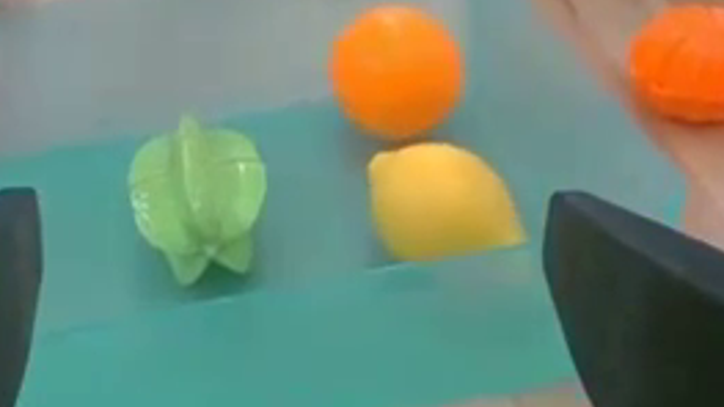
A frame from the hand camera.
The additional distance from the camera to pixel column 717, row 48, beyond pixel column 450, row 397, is 9.0 centimetres.
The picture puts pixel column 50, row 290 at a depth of 32.7 centimetres.
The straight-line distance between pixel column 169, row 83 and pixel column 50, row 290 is 10.6 centimetres.
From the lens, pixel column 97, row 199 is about 36.3 centimetres away.
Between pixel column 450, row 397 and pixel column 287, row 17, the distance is 17.8 centimetres.
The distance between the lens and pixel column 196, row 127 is 33.6 centimetres.
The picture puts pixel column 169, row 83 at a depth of 38.2 centimetres.
